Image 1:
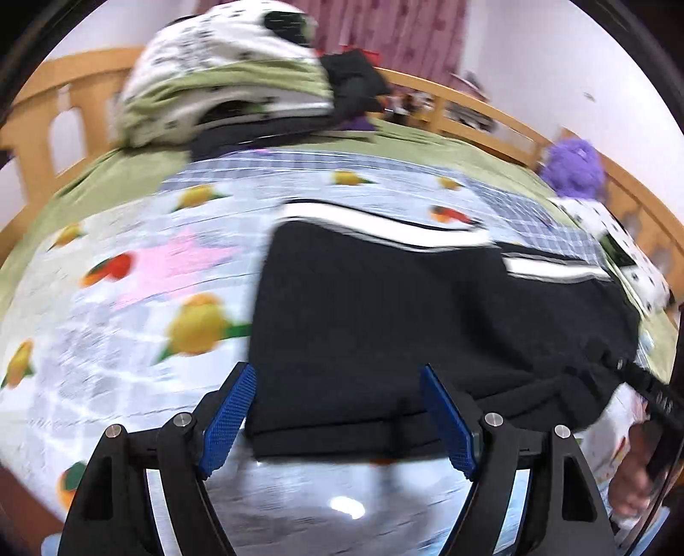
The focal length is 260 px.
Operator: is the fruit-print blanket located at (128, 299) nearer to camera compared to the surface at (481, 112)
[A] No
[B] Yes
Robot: [B] Yes
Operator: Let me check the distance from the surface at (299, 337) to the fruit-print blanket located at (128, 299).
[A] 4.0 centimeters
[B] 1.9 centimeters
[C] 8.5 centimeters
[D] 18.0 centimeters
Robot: [D] 18.0 centimeters
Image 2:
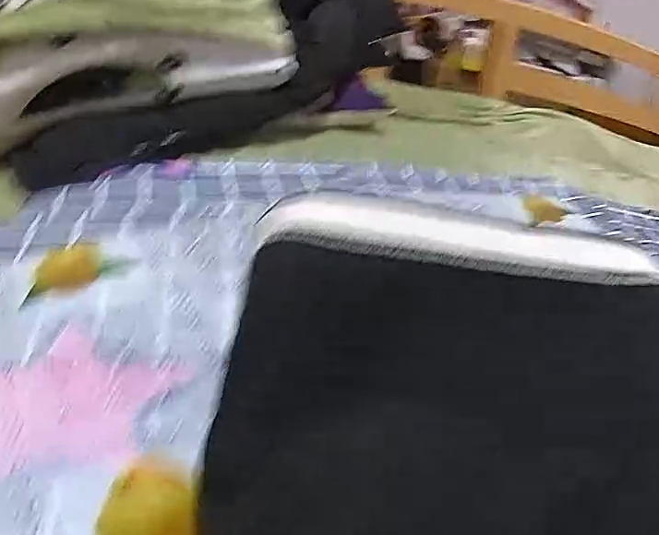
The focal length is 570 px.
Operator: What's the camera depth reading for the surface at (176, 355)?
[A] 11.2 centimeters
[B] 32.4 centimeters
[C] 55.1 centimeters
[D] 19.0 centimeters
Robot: [B] 32.4 centimeters
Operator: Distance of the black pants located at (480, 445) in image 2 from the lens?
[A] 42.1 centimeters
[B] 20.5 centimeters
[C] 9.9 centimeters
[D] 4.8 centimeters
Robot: [B] 20.5 centimeters
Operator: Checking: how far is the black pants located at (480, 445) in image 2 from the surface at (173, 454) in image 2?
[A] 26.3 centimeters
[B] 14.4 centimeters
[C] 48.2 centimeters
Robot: [B] 14.4 centimeters
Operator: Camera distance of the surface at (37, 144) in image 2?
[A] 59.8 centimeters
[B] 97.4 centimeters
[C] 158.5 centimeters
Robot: [A] 59.8 centimeters
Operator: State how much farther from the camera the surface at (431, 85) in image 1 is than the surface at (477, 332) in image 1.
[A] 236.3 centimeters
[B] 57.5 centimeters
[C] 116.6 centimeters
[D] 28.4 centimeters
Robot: [B] 57.5 centimeters
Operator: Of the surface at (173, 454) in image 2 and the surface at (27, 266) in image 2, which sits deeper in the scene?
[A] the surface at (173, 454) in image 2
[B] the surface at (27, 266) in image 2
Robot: [B] the surface at (27, 266) in image 2
